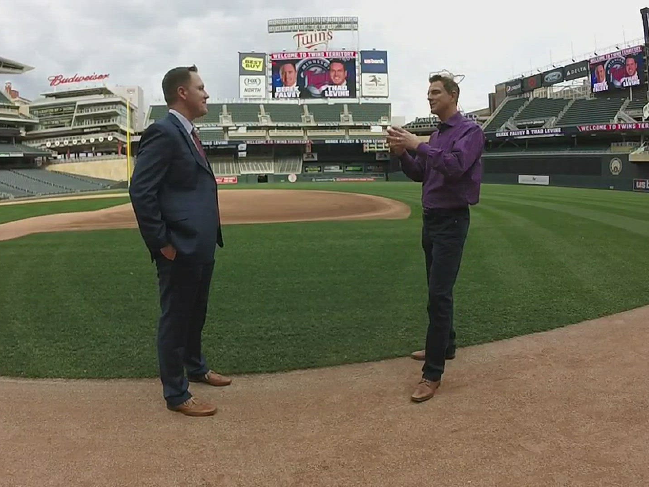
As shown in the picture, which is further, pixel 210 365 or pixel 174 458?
pixel 210 365

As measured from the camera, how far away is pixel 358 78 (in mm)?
64367

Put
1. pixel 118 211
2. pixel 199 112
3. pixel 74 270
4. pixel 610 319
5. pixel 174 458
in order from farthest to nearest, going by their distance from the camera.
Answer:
1. pixel 118 211
2. pixel 74 270
3. pixel 610 319
4. pixel 199 112
5. pixel 174 458

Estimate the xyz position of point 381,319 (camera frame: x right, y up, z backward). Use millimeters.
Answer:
(580, -772, -5035)

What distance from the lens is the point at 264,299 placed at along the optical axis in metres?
5.86

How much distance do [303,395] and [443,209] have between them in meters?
1.65

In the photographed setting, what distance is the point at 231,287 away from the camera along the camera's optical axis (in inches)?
257

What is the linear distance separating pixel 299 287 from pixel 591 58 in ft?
169

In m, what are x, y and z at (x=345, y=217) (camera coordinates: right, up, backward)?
(0.66, 0.82, -15.37)

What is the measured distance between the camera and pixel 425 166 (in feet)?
12.7

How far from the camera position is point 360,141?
193 feet

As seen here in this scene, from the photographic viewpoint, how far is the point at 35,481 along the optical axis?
94.1 inches

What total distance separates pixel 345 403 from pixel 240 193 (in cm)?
2666

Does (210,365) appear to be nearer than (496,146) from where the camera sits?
Yes

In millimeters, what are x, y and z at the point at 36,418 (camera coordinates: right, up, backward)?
(-1797, -1088, -3059)

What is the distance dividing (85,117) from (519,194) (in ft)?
192

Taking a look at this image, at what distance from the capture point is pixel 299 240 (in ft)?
34.3

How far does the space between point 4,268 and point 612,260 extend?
9.67 meters

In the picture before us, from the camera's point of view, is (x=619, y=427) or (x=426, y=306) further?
(x=426, y=306)

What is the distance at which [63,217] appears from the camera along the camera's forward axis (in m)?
17.4

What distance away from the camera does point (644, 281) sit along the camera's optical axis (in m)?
6.50

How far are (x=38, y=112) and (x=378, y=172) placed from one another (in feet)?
151

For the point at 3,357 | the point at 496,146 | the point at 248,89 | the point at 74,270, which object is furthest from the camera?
the point at 248,89
